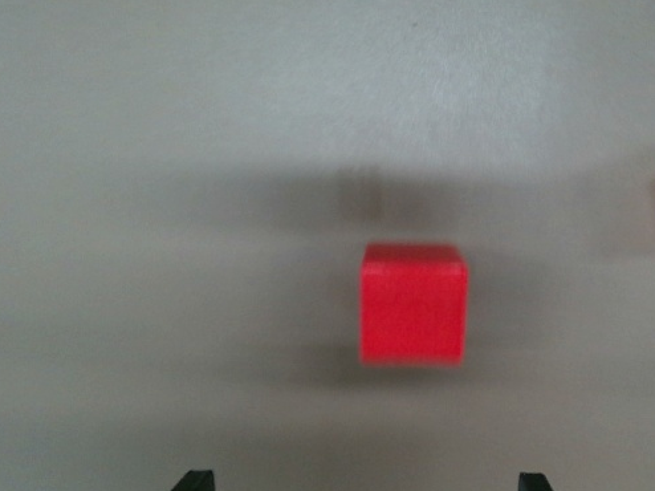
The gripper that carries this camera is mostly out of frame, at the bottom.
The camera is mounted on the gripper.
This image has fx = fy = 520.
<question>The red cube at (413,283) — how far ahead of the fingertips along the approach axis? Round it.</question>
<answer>3in</answer>
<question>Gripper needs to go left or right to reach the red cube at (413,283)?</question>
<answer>right</answer>
